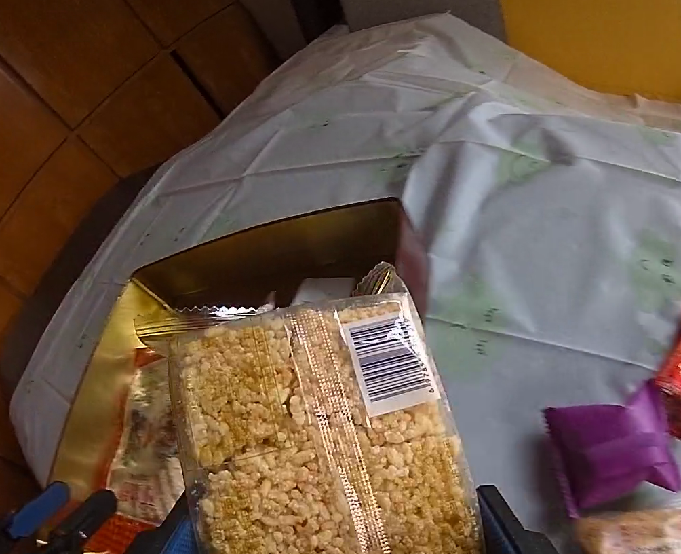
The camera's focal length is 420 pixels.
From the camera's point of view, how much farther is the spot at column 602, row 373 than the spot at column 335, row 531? 105 mm.
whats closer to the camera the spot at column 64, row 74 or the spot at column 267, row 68 The spot at column 64, row 74.
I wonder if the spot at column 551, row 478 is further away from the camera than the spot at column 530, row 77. Nope.
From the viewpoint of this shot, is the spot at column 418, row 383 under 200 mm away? Yep.
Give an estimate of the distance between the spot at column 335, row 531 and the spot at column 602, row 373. 177 mm.
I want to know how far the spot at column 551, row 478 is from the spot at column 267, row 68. 1485 mm.
